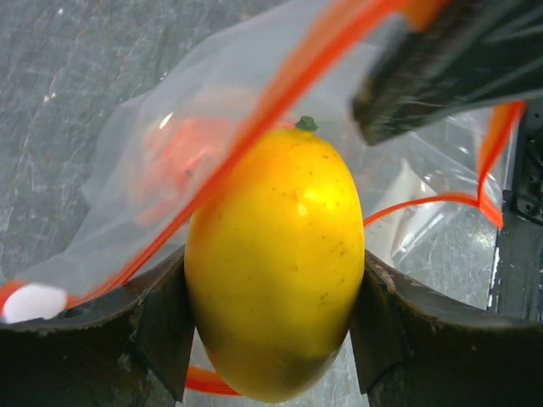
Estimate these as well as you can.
Is the yellow fruit at <276, 246> in excess of 17cm from the lens? Yes or no? -> No.
Is the surface at <351, 372> in excess of 20cm from the lens? Yes or no? -> Yes.
Is the surface at <26, 264> in excess of 40cm from the lens? Yes or no? -> No.
